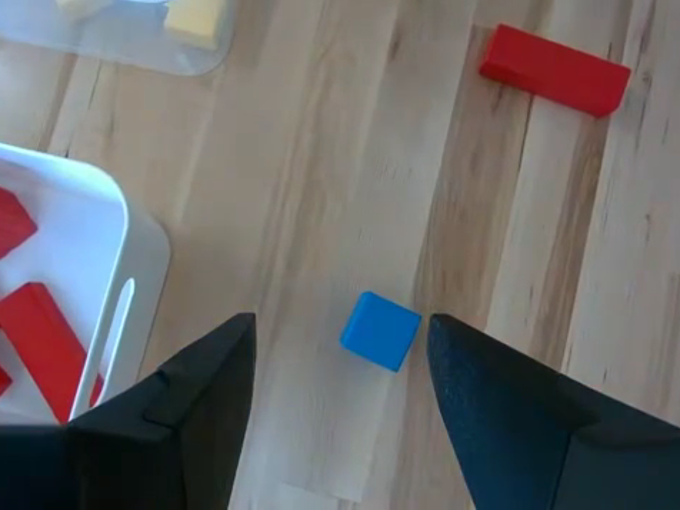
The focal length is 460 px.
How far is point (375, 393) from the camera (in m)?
0.252
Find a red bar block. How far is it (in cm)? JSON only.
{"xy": [29, 316], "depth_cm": 24.3}
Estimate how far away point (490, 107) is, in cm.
26.6
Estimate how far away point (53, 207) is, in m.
0.263
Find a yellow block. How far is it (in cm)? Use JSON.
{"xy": [195, 19], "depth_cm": 25.8}
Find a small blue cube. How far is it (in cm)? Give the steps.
Pixel: (382, 326)
Opposite edges: (351, 317), (410, 344)
Size in pixels = sqrt((410 - 351)^2 + (344 - 317)^2) = 65 px
Actual size ≈ 3.1 cm
Depth = focal length * actual size / size in pixels = 460 * 3.1 / 65 = 21.9 cm
